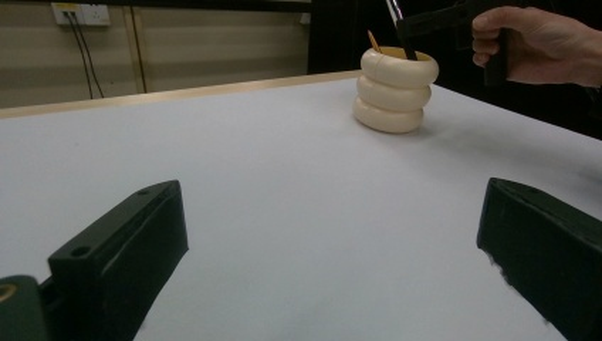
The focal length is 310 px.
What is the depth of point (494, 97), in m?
0.945
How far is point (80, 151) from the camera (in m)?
0.309
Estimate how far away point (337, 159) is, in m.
0.350
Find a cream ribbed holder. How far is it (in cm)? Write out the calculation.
Pixel: (395, 80)
Opposite edges: (356, 83), (429, 97)
Span in pixels = sqrt((429 - 356)**2 + (97 - 83)**2) = 74 px
Actual span ~ 9.7 cm
Distance = focal length * actual span / span in pixels = 310 * 9.7 / 74 = 40.6 cm
